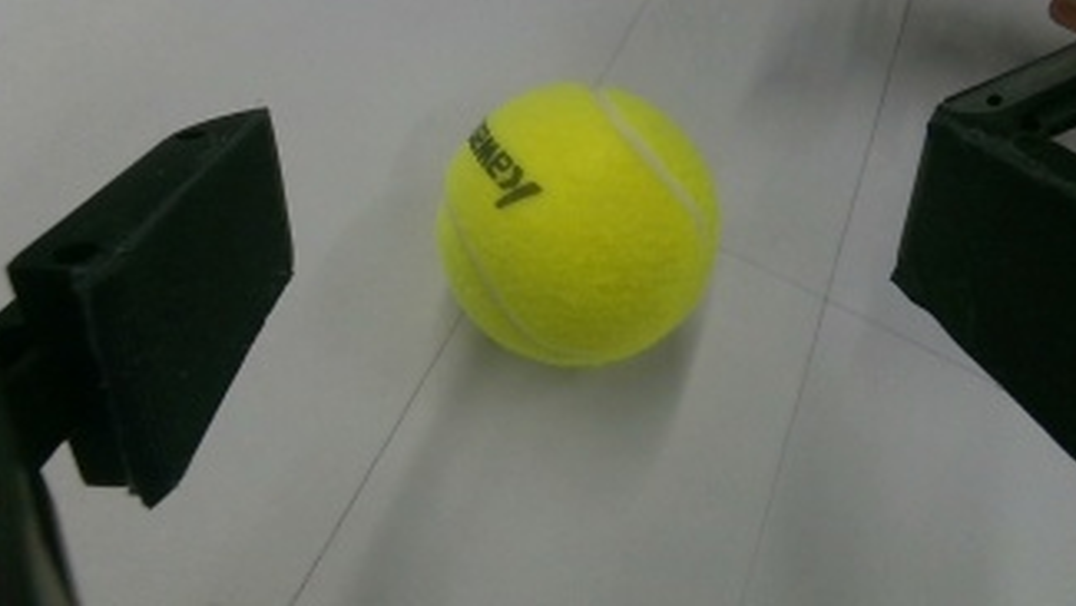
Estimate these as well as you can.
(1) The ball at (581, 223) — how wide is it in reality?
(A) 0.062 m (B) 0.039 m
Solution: (A) 0.062 m
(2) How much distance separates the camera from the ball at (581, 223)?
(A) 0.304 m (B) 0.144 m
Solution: (B) 0.144 m
